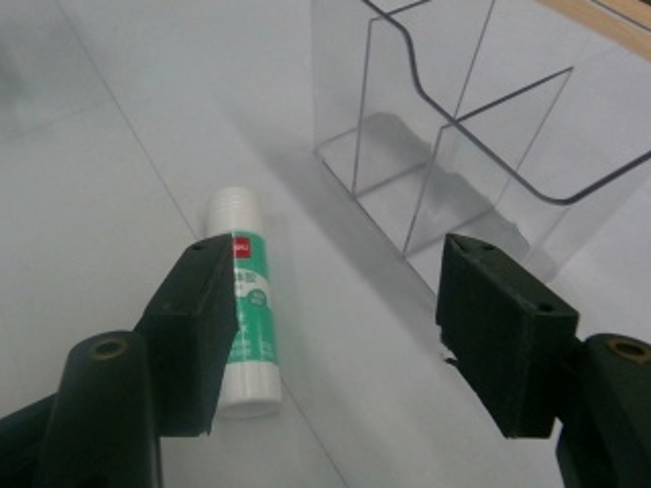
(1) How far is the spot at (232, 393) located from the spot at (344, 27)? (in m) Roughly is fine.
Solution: Straight line: 0.14 metres.
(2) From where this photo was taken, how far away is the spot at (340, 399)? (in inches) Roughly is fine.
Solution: Roughly 7 inches.
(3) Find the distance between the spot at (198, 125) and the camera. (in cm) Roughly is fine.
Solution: The spot at (198, 125) sits about 25 centimetres away.
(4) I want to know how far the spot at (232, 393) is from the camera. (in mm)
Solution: Its depth is about 147 millimetres.
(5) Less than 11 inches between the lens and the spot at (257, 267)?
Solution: yep
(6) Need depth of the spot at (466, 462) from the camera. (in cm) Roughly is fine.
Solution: The camera is 16 centimetres from the spot at (466, 462).
